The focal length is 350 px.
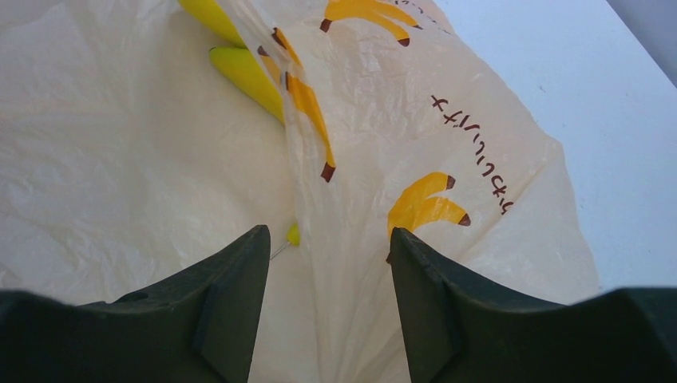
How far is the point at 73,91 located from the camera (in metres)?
0.242

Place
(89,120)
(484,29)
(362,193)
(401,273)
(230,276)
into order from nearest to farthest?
(230,276)
(401,273)
(362,193)
(89,120)
(484,29)

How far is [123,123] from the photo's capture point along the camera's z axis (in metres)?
0.248

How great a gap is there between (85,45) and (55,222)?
13.1 cm

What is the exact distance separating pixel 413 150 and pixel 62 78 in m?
0.249

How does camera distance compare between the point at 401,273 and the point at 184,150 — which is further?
the point at 184,150

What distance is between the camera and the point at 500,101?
0.188 metres

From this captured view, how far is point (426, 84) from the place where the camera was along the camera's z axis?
0.605ft

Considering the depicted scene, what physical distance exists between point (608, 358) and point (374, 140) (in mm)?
148

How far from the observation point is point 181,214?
249mm

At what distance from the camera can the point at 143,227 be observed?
0.784 feet

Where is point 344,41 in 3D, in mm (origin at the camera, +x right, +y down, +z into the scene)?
(5, -83, 192)

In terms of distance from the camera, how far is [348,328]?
14.3 centimetres

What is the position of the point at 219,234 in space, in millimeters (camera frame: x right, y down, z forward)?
(-85, 32, 253)

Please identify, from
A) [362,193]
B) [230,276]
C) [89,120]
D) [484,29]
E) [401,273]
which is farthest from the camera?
[484,29]

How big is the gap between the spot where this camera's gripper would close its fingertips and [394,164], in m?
0.049

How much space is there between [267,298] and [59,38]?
24.0 centimetres

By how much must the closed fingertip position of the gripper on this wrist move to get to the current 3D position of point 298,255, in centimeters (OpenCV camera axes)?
(-2.5, 3.2, 11.9)

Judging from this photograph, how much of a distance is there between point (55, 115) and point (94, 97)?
0.027 m

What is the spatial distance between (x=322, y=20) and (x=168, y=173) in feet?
0.502

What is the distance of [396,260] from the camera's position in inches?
5.17

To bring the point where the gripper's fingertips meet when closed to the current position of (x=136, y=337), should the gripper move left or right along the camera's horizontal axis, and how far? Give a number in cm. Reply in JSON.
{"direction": "left", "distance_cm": 2.6}

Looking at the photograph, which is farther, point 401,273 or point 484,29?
point 484,29

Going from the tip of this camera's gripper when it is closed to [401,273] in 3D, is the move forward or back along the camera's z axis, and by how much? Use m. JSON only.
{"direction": "back", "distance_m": 0.027}

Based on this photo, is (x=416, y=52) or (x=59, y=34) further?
(x=59, y=34)

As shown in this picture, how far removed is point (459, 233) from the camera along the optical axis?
0.515ft

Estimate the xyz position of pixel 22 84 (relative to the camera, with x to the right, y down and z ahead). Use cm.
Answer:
(-21.4, -7.3, 23.3)
